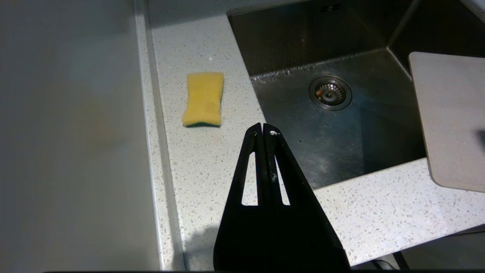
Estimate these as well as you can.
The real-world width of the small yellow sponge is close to 5.1 centimetres.
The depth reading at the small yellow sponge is 38.9 centimetres.
